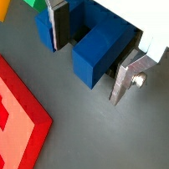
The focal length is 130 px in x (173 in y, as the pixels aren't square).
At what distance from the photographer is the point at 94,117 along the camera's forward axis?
0.231 meters

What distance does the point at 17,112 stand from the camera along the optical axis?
0.775ft

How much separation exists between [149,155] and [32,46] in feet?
0.929

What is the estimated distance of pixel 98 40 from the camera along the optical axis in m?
0.153

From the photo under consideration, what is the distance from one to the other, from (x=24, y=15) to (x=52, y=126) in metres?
0.215

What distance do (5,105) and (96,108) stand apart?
18.1 cm

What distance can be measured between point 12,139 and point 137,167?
222 mm

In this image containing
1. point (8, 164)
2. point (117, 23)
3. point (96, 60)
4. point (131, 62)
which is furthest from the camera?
point (8, 164)

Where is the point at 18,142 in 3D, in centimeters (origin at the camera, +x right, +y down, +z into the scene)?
(-12.2, 8.1, 23.2)

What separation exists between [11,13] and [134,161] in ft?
1.249

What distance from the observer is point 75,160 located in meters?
0.241

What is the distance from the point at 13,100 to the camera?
243 millimetres

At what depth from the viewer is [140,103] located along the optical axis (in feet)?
0.662

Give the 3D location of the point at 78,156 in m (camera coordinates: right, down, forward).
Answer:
(-0.012, 0.100, 0.239)

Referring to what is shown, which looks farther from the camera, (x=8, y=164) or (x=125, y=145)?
(x=8, y=164)

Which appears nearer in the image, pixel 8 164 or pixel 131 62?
pixel 131 62

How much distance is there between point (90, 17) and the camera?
0.195m

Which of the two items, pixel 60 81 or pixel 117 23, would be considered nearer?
pixel 117 23

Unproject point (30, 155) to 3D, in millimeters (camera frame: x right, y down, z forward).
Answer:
(-107, 105, 249)

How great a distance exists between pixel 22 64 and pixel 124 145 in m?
0.264

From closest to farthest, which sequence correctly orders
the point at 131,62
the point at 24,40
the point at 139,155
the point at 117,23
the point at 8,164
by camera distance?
the point at 131,62
the point at 117,23
the point at 139,155
the point at 8,164
the point at 24,40

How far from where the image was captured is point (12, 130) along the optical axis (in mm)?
241

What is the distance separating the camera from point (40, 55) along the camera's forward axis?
0.951 ft
